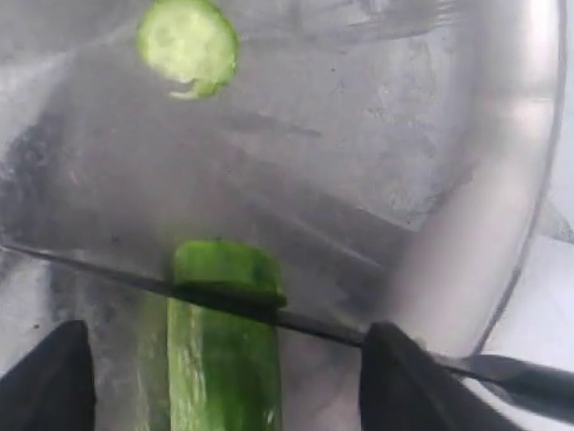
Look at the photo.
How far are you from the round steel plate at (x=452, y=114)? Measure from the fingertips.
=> 0.104m from the fingertips.
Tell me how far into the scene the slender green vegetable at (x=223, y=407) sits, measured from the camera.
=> 0.119m or so.
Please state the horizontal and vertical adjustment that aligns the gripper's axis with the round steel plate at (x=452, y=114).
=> Go 0.064m right and 0.032m up.
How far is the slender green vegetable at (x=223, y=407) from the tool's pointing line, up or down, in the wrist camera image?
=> Should be 0.007m down.
